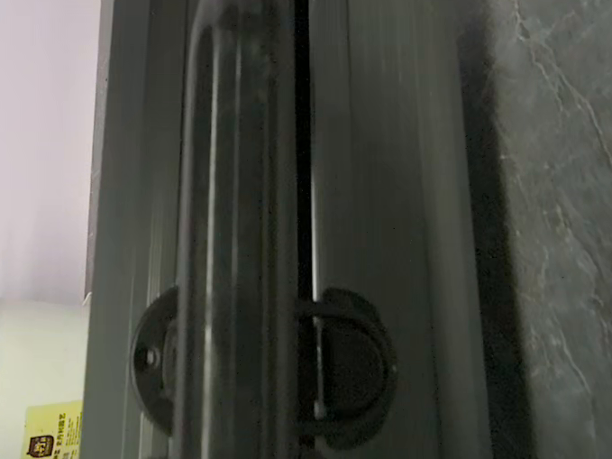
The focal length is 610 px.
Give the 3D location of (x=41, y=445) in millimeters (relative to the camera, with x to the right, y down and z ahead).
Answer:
(-208, 156, 470)

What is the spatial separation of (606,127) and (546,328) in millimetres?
69

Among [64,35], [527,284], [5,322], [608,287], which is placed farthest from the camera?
[64,35]

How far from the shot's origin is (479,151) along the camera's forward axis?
0.861 ft

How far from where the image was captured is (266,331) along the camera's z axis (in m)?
0.07

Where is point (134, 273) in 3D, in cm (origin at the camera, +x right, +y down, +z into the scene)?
(-4.3, 1.0, 14.8)

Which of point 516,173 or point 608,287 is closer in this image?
point 608,287

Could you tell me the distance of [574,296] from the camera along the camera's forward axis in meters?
0.23

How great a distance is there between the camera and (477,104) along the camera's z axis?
265 mm

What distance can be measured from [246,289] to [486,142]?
0.21 metres

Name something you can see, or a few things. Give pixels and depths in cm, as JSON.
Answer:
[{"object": "case", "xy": [382, 174], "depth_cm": 17.6}]

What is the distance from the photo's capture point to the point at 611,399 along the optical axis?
0.22m

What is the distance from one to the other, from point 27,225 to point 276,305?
2.255 feet

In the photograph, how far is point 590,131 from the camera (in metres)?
0.23

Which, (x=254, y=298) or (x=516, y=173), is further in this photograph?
(x=516, y=173)

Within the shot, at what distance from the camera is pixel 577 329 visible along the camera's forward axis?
8.98 inches

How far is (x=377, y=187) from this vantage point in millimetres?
174
